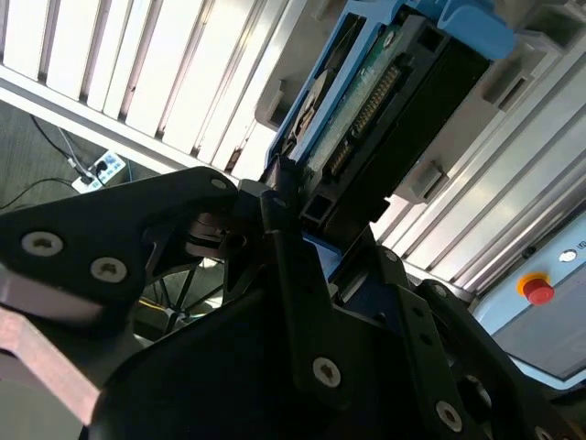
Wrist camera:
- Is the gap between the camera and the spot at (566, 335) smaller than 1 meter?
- yes
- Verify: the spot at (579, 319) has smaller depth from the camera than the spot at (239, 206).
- no
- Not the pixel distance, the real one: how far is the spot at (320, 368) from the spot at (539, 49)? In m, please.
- 0.376 meters
